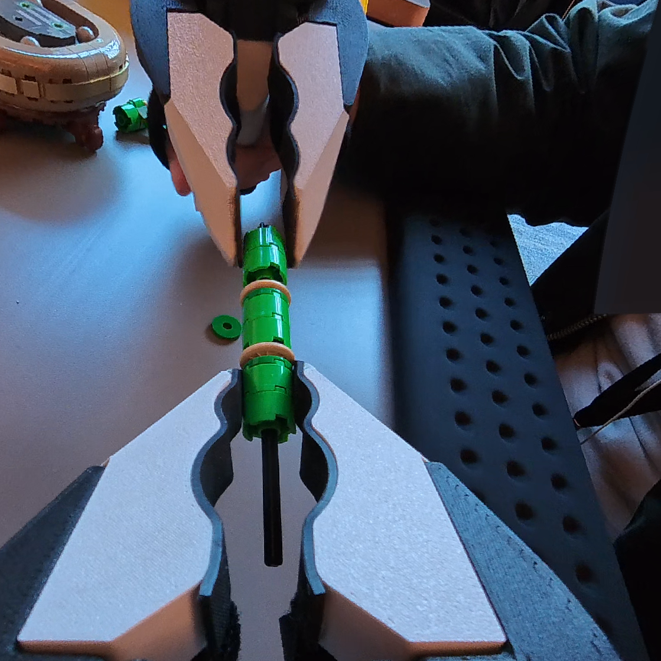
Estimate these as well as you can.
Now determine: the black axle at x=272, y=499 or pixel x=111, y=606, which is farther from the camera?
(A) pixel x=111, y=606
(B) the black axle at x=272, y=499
B
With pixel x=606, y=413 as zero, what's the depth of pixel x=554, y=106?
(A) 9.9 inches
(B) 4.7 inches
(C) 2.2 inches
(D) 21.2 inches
C
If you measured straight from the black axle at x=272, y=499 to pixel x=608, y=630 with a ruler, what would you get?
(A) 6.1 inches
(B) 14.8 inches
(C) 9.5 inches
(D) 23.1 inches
A
